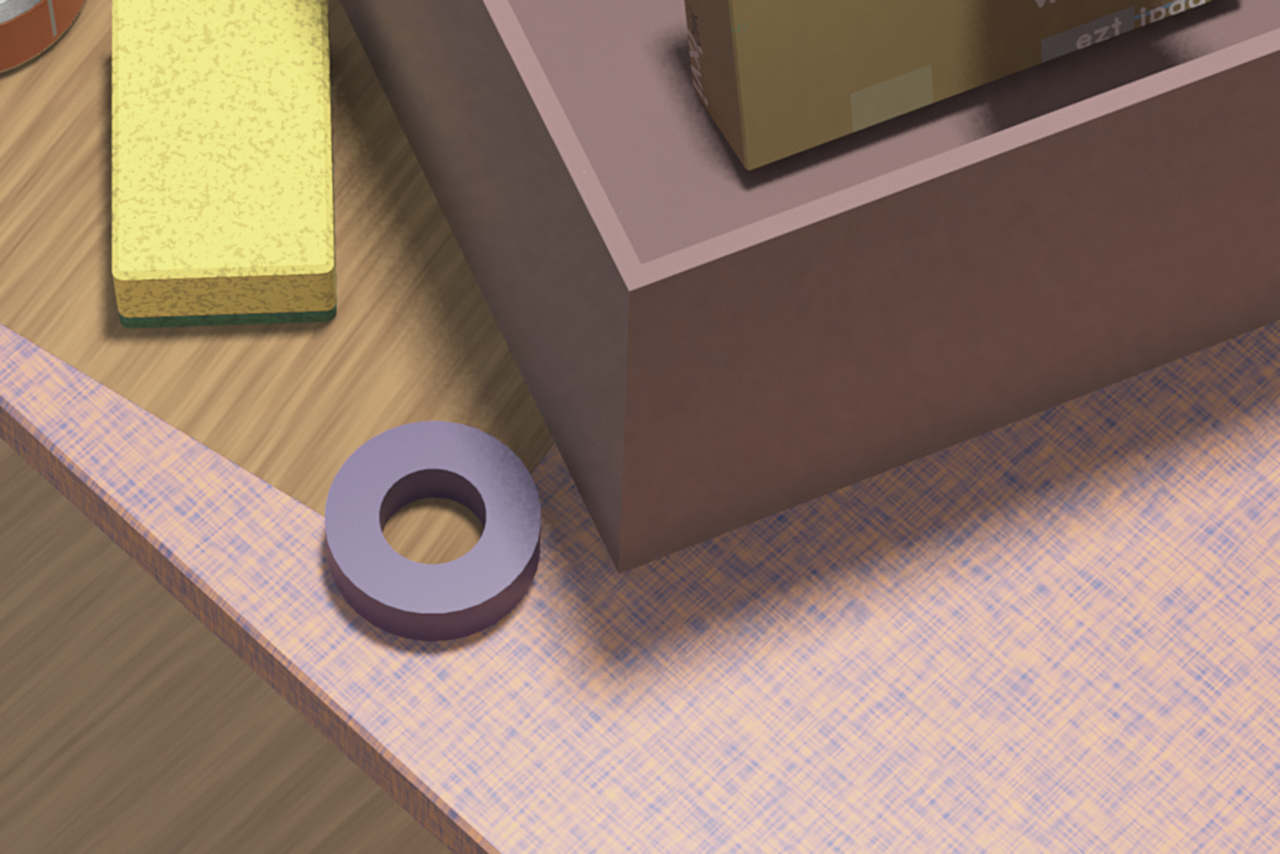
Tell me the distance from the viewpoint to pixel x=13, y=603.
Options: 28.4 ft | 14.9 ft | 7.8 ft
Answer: 7.8 ft
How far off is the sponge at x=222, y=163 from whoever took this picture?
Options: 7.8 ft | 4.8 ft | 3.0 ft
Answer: 4.8 ft
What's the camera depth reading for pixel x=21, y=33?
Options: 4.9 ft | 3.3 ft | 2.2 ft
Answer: 4.9 ft
